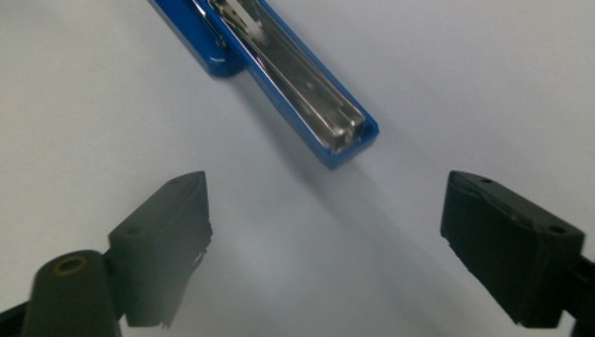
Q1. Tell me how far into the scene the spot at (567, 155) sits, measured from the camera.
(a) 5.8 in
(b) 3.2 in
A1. (a) 5.8 in

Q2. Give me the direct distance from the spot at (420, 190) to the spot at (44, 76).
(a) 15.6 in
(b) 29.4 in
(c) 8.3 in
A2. (c) 8.3 in

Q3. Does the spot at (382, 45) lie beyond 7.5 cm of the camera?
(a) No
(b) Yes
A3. (b) Yes

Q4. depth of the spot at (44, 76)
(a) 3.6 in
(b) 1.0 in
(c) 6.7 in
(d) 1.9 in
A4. (c) 6.7 in

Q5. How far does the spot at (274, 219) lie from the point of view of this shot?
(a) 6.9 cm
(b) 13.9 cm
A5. (b) 13.9 cm

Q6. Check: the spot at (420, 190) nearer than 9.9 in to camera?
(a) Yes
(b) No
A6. (a) Yes

